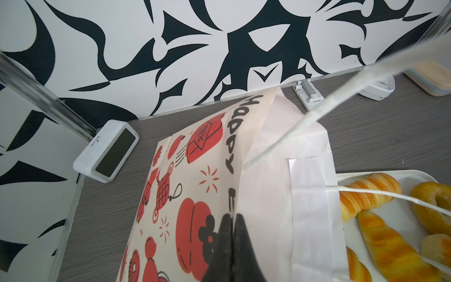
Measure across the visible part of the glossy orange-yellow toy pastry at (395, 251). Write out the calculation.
Actual size ≈ 6.3 cm
Opposite edges: (378, 270), (405, 241)
Apparent size = √((405 − 378)² + (270 − 241)²) = 40 px
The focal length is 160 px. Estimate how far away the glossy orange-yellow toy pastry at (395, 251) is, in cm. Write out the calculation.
Distance = focal length × actual size ÷ apparent size = 160 × 6.3 ÷ 40 = 25.2 cm
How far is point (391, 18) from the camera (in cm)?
48.2
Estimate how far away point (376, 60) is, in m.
0.592
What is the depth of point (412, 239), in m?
0.295
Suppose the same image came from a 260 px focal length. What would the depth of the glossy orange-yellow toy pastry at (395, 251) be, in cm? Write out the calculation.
Distance = focal length × actual size ÷ apparent size = 260 × 6.3 ÷ 40 = 41.0 cm
